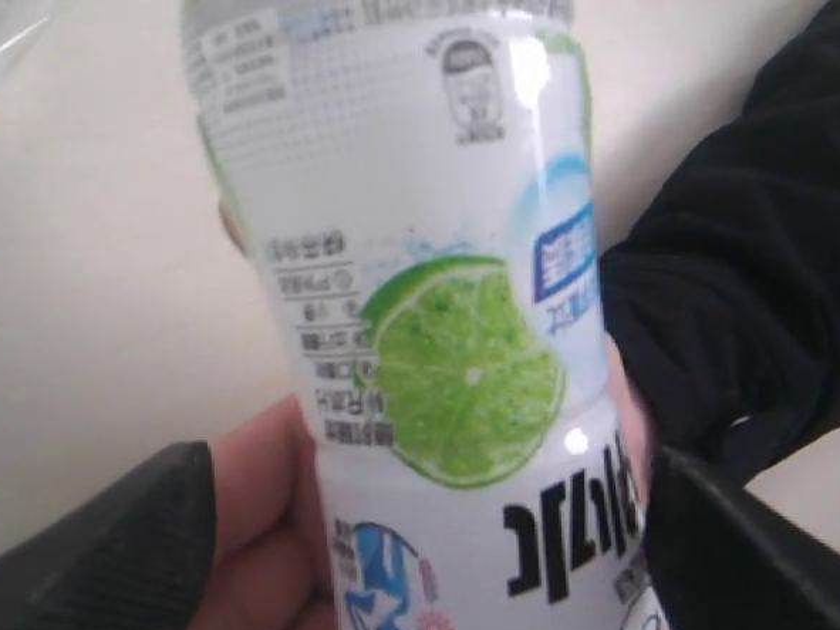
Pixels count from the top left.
**Question:** If I put my fingers on the left side of the bottle at 398,145, from the camera's view, are they between the bottle at 398,145 and the dark sleeve at 745,285?
**Answer:** No

**Question:** Would shifting the dark sleeve at 745,285 to the left, in the camera's view, reduce its clearance from the bottle at 398,145?
**Answer:** Yes

